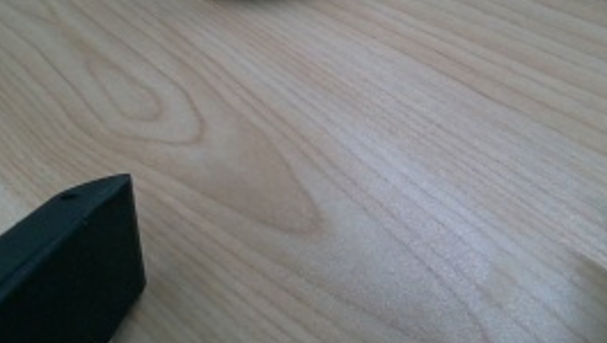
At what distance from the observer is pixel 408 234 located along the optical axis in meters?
0.131

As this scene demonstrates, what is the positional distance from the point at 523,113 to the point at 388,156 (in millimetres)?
47

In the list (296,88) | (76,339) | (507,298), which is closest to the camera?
(76,339)

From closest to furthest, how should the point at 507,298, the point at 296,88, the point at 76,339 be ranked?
the point at 76,339, the point at 507,298, the point at 296,88

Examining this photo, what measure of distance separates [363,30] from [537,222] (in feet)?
0.294

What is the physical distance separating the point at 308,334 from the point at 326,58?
0.093 meters

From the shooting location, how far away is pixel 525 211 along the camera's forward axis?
0.133 metres

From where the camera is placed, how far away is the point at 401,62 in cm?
16.7

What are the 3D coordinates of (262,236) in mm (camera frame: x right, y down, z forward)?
(-11, 17, 133)

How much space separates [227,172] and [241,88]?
33mm

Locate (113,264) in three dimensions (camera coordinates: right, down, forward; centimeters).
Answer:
(-3.1, 1.5, 8.3)

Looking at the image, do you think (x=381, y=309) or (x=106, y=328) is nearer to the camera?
(x=106, y=328)

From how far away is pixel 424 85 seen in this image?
16.0 cm

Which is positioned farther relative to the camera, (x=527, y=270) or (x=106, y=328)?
(x=527, y=270)

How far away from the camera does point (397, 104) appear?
15.7cm

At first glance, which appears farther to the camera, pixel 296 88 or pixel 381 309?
pixel 296 88

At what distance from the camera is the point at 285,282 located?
0.125m

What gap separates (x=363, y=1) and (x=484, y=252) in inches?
4.23

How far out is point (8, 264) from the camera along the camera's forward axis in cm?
6.3

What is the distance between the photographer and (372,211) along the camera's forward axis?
0.135 metres

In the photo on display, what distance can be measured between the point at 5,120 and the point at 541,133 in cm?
16.6

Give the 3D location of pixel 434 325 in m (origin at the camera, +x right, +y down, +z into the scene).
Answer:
(0.031, 0.037, 0.117)

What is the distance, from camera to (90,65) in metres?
0.172
